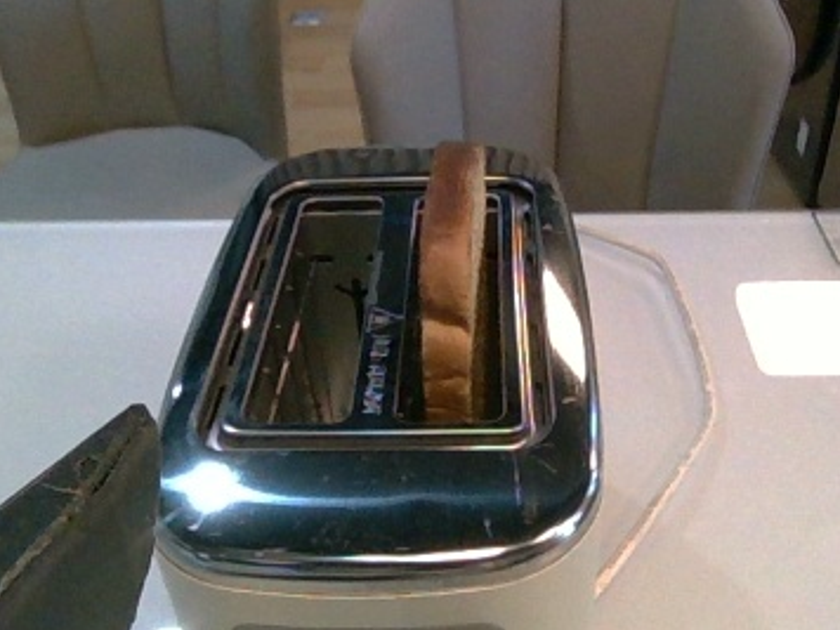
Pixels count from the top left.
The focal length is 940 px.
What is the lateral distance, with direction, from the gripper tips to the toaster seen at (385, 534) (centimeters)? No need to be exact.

3cm to the left

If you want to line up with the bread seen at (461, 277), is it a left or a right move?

Left

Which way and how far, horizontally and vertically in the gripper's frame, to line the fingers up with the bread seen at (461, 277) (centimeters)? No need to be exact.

1cm to the left, 11cm down

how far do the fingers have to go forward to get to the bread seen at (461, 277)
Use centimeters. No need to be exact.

About 21cm

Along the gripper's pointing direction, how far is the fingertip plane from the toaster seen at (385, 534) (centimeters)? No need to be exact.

About 12cm

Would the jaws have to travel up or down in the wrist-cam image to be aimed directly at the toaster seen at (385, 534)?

Down

